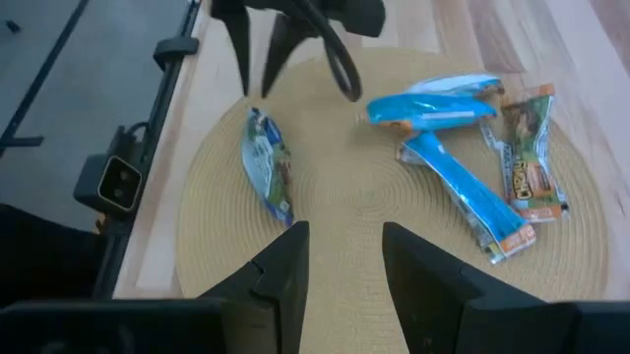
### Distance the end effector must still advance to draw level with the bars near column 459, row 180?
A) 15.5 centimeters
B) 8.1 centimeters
A

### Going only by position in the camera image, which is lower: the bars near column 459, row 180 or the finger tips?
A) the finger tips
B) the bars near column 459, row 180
A

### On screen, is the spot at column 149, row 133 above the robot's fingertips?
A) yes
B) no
A

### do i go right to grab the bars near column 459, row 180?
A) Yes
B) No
A

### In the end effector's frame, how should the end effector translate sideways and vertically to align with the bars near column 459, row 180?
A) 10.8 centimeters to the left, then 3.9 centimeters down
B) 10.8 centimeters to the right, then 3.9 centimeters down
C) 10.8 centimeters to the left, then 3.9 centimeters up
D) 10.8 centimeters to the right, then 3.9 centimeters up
B

